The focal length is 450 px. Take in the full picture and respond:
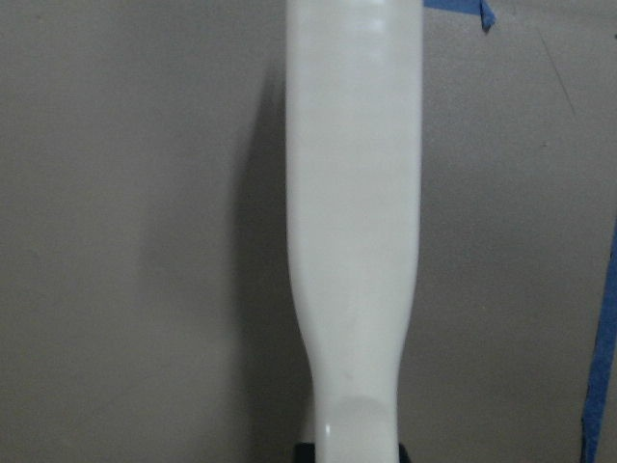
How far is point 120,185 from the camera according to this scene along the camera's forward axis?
22.9cm

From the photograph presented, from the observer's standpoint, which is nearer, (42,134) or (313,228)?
(313,228)

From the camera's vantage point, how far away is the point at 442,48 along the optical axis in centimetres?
22.6

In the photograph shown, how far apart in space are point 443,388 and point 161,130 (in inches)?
7.60

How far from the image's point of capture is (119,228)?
22.9cm

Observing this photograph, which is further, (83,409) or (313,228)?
(83,409)

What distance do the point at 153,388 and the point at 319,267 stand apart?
0.486 ft

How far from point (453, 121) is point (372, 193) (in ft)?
0.406

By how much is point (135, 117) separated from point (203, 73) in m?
0.042

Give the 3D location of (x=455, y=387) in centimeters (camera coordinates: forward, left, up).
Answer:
(22.1, -7.2, -7.8)

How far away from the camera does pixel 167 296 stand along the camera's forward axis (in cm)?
22.7

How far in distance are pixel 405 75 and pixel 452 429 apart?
0.176 m

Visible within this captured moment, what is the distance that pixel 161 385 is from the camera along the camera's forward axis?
0.741ft

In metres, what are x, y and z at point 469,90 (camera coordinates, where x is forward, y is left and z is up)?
(0.225, -0.081, 0.071)

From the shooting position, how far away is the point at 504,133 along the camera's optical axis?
224 mm

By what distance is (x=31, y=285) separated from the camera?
22.9 cm

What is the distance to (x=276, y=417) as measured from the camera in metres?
0.223

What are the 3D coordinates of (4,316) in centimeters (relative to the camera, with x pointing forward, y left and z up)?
(22.9, 15.8, -4.5)

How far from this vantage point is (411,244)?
0.421ft

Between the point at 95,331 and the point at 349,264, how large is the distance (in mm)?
165
